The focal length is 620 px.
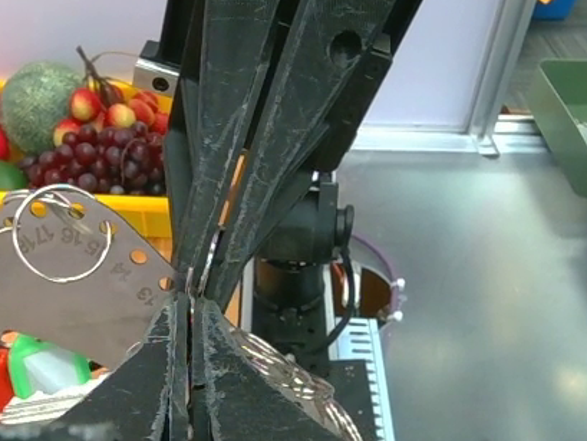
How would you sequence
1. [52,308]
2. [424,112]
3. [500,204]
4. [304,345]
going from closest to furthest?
[52,308]
[304,345]
[500,204]
[424,112]

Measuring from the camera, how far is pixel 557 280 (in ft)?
2.193

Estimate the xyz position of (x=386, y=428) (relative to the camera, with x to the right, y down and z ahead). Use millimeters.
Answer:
(75, 172, 524)

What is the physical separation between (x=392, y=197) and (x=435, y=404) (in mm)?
279

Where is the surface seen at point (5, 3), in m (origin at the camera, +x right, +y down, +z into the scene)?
(-0.358, -0.270, 0.731)

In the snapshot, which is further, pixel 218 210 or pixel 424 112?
pixel 424 112

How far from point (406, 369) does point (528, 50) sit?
267.1 centimetres

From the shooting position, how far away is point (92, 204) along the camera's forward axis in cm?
14.0

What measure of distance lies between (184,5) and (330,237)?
0.346 meters

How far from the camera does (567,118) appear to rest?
0.794m

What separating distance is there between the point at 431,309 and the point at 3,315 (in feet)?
1.721

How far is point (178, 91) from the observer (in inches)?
7.79

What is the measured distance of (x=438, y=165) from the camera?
80.8 centimetres

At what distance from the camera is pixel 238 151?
0.159 meters

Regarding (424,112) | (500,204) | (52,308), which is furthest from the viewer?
(424,112)

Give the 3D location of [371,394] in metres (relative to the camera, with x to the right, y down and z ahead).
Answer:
(0.064, 0.150, 0.546)

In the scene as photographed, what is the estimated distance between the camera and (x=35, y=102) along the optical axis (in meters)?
0.685

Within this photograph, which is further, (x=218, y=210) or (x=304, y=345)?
(x=304, y=345)

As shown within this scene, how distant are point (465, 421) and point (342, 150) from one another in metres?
0.393

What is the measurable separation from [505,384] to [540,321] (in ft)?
0.291

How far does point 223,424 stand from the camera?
77 millimetres

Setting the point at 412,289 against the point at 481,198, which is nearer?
the point at 412,289

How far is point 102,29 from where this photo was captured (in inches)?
30.04
